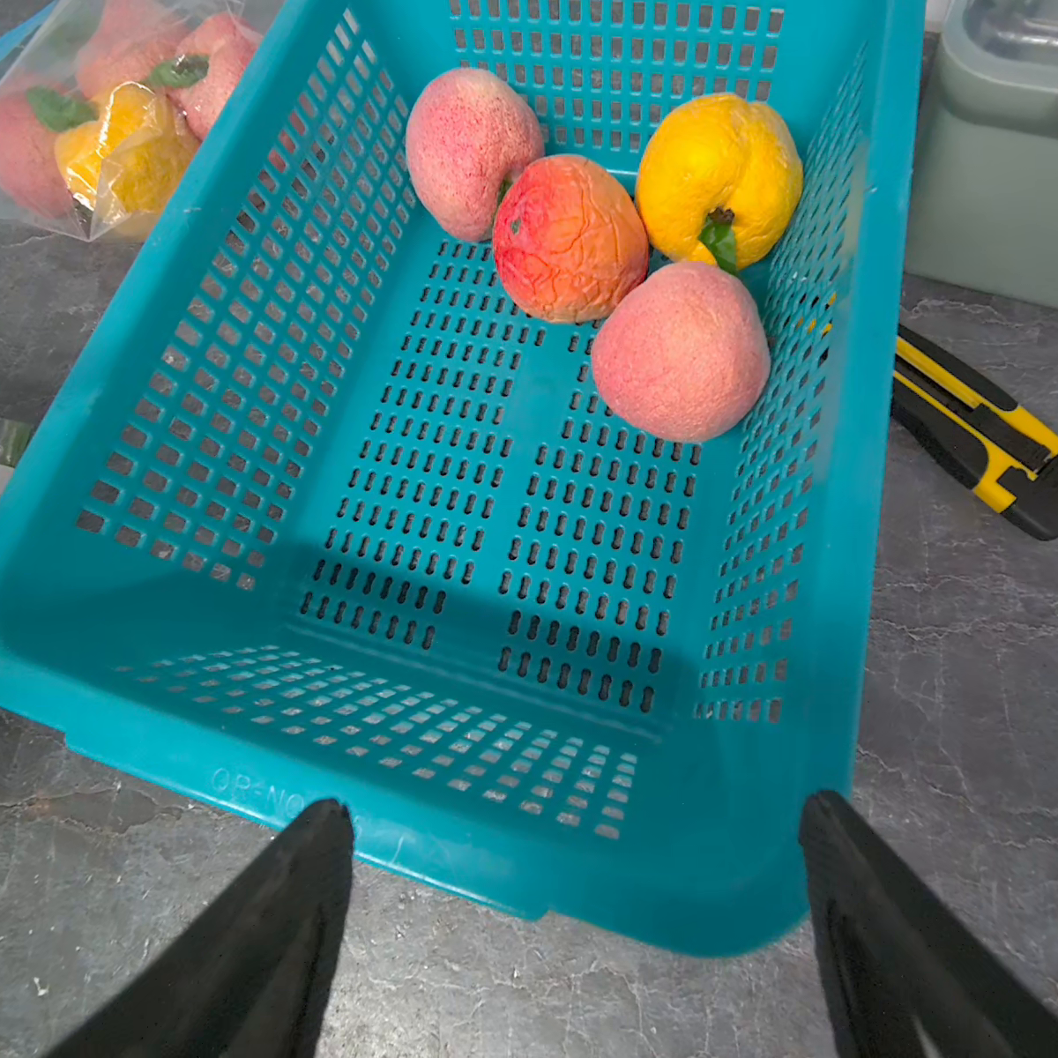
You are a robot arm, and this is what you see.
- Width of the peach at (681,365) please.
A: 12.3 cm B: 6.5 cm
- B: 6.5 cm
